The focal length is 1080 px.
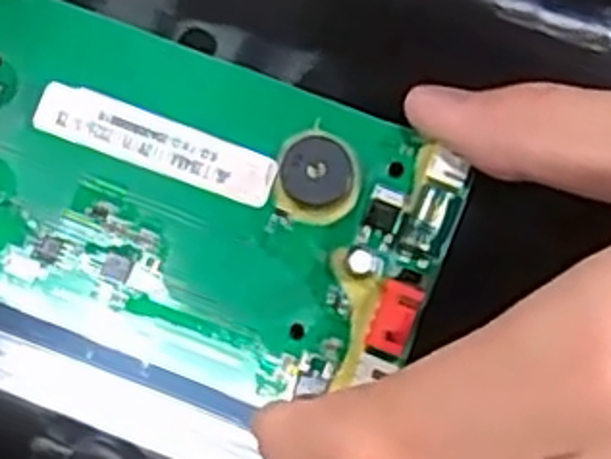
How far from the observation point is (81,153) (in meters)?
0.214

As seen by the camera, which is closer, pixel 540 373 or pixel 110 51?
pixel 540 373

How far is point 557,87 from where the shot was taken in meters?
0.192

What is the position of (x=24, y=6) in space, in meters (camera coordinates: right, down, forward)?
(-0.057, -0.045, 0.220)

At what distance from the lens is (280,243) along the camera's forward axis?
0.210m

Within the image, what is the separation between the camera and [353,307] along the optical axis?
0.207m

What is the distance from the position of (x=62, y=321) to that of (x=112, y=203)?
0.025 metres

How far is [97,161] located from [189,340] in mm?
40

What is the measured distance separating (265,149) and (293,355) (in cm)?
4.1

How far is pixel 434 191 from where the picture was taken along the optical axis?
0.204m

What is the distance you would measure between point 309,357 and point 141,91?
0.208 feet

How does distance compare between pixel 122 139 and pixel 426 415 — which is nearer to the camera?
pixel 426 415

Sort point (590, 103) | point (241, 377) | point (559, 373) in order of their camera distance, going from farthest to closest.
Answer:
point (241, 377) → point (590, 103) → point (559, 373)

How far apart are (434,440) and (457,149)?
6.7 centimetres

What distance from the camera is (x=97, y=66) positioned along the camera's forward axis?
22.0cm

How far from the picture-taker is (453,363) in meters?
0.159

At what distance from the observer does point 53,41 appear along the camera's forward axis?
22.0cm

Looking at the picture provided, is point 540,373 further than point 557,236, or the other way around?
point 557,236

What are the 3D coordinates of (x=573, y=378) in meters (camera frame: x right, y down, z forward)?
(0.035, 0.019, 0.141)

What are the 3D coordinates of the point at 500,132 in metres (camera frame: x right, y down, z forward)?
(0.035, -0.017, 0.195)

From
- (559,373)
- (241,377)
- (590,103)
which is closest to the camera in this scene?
(559,373)

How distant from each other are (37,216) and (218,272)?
0.037 m

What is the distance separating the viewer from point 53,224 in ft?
0.695
